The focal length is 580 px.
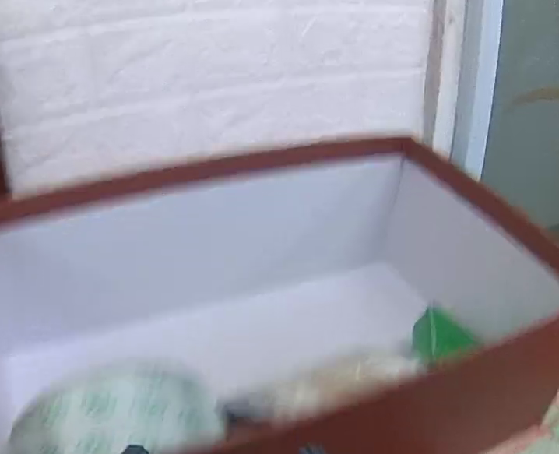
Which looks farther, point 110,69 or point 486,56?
point 486,56

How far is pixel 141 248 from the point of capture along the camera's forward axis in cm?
33.4

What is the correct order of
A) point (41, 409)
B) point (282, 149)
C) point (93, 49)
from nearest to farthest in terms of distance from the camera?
1. point (41, 409)
2. point (282, 149)
3. point (93, 49)

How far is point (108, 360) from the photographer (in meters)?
0.332

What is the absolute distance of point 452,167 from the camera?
0.351 metres

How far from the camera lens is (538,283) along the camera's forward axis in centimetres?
29.6

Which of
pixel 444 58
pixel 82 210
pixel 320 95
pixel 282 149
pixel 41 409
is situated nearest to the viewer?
pixel 41 409

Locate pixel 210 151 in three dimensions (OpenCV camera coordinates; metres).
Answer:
(-0.065, -0.073, 0.555)

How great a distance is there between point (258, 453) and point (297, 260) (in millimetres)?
222

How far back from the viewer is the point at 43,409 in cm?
18.7

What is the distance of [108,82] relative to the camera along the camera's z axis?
472 millimetres

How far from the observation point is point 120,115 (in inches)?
19.26

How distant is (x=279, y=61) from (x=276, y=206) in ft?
0.802

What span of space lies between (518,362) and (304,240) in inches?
7.38

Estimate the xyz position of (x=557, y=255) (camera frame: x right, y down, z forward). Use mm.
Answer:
(147, 10, 282)

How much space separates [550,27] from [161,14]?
1.817 feet

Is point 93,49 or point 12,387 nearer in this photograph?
point 12,387

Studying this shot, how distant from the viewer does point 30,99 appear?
1.439 ft

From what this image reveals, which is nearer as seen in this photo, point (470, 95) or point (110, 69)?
point (110, 69)

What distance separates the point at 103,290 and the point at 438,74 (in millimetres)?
490

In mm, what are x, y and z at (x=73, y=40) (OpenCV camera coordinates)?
(-163, -159, 440)

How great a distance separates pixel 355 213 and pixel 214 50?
22.2 cm

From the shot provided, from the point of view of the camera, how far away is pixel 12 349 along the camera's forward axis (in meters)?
0.326
